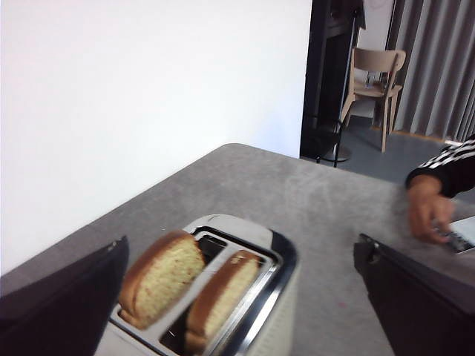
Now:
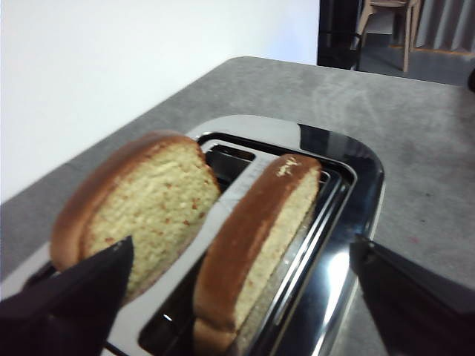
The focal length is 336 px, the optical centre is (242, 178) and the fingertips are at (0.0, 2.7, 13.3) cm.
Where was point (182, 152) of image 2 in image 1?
[186, 243]
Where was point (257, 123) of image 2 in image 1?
[231, 222]
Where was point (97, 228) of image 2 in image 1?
[143, 283]
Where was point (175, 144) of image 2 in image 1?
[183, 240]
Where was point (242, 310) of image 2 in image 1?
[210, 327]
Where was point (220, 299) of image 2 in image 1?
[199, 321]
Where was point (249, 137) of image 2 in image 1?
[225, 231]
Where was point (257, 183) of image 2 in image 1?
[223, 265]
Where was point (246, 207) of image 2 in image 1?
[216, 277]
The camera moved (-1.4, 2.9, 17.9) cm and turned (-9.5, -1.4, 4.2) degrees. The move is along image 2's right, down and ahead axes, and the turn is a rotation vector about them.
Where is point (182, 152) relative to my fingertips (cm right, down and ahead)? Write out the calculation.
Match in image 1: (186, 243)
Lens distortion: small
Corrected for the turn = (186, 243) rotated by (9.5, 1.4, -4.2) degrees = (198, 190)
Disparity in y = 190 - 152 = 38 px
Pixels from centre = 190 - 178 = 12 px
Depth = (focal length × move down - pixels from centre × move ahead) / disparity = (336 × 2.9 - 12 × 17.9) / 38 = (974.4 - 214.8) / 38 = 759.6 / 38 = 20.0 cm
Right of the camera = (x - centre x) × depth / focal length = (182 - 242) × 20.0 / 336 = -3.6 cm
Down from the camera = (y - centre y) × depth / focal length = (152 - 178) × 20.0 / 336 = -1.5 cm
Offset = (right, down, depth) - fingertips = (-3.6, -1.5, 20.0) - (0.0, 2.7, 13.3) = (-3.6, -4.2, 6.7) cm
Between the fingers? no
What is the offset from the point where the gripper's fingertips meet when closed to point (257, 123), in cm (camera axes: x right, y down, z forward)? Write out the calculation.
Match in image 1: (231, 222)
Lens distortion: small
Corrected for the turn = (231, 222) rotated by (9.5, 1.4, -4.2) degrees = (240, 166)
Disparity in y = 166 - 123 = 43 px
Pixels from centre = 166 - 178 = -12 px
Depth = (focal length × move down - pixels from centre × move ahead) / disparity = (336 × 2.9 - (-12) × 17.9) / 43 = (974.4 - (-214.8)) / 43 = 1189.2 / 43 = 27.7 cm
Right of the camera = (x - centre x) × depth / focal length = (257 - 242) × 27.7 / 336 = 1.2 cm
Down from the camera = (y - centre y) × depth / focal length = (123 - 178) × 27.7 / 336 = -4.5 cm
Offset = (right, down, depth) - fingertips = (1.2, -4.5, 27.7) - (0.0, 2.7, 13.3) = (1.2, -7.2, 14.4) cm
Between the fingers? no
